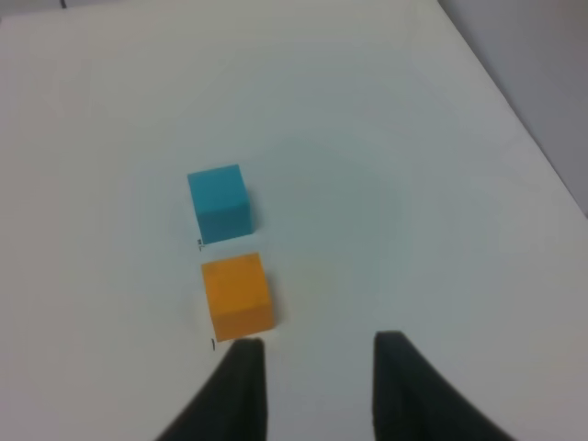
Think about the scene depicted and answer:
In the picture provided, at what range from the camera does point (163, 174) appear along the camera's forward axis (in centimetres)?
49.5

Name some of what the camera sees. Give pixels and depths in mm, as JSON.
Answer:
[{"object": "blue cube", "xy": [220, 203], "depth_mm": 416}]

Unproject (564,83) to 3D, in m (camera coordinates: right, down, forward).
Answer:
(0.226, -0.117, 0.477)

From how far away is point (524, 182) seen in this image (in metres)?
0.495

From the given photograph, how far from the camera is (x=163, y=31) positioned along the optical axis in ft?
2.067

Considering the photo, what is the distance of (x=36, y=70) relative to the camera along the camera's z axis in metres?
0.582

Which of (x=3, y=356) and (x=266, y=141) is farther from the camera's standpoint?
(x=266, y=141)

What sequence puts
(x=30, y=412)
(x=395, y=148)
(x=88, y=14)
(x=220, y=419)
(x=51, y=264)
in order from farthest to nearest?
(x=88, y=14), (x=395, y=148), (x=51, y=264), (x=30, y=412), (x=220, y=419)

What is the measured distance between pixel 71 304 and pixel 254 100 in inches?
10.37

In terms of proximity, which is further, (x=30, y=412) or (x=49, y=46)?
(x=49, y=46)

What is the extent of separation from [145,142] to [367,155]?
205 mm

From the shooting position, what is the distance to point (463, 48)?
2.033ft

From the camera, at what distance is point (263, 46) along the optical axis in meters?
0.615

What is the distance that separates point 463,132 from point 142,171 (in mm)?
299

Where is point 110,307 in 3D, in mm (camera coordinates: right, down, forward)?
(-135, 63, 411)

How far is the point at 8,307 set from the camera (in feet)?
1.340

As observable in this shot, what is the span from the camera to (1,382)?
37.3 cm

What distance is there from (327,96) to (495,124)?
16.5 cm
